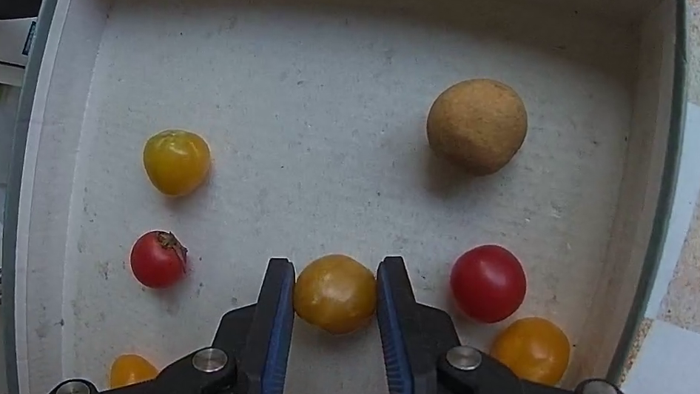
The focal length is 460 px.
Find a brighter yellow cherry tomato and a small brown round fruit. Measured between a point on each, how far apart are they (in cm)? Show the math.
Brighter yellow cherry tomato: at (177, 159), depth ≈ 13.6 cm
Small brown round fruit: at (477, 123), depth ≈ 10.1 cm
Gap in the image plane ≈ 8.2 cm
Depth gap = 13.6 - 10.1 = 3.5 cm
Distance = sqrt(gap in the image plane^2 + depth gap^2) = sqrt(8.2^2 + 3.5^2) = 8.9 cm
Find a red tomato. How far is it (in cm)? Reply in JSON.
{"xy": [485, 276], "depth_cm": 10.4}
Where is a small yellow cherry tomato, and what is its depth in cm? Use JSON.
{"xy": [128, 370], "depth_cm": 14.4}
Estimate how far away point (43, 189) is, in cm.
16.4
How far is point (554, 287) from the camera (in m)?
0.113
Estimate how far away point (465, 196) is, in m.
0.122
